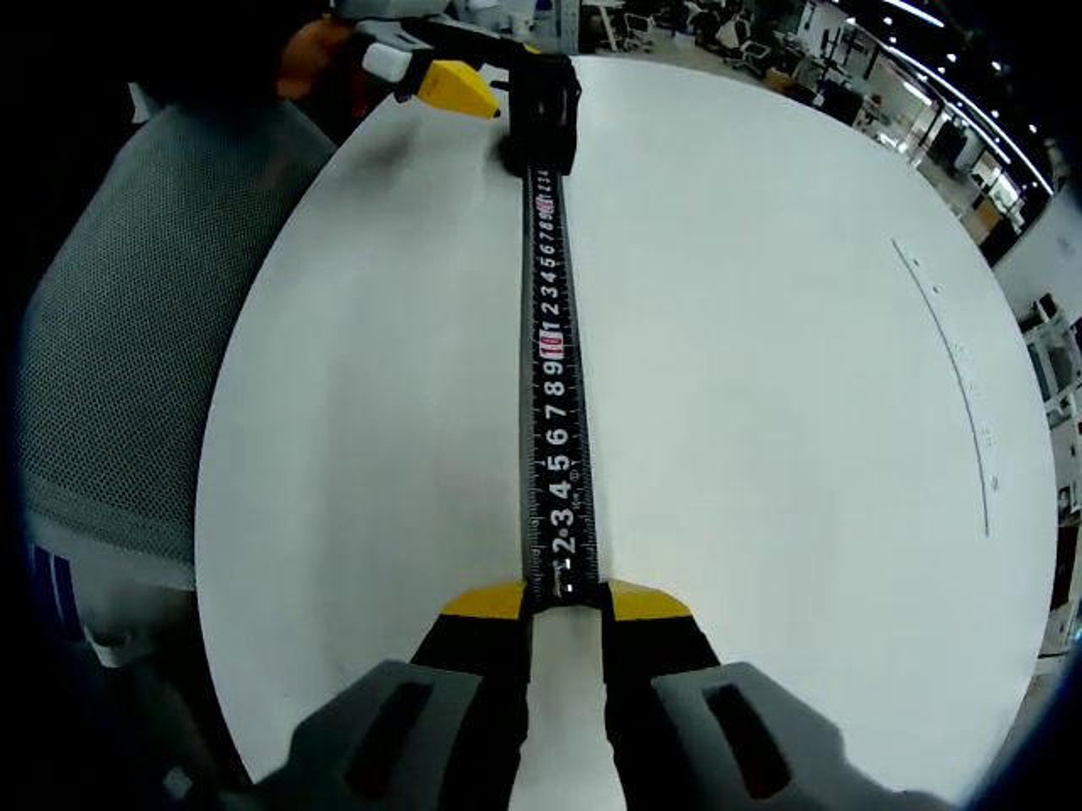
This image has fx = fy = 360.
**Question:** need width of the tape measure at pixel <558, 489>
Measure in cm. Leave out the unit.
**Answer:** 2.3

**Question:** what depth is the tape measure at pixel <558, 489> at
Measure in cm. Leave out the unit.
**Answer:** 12.3

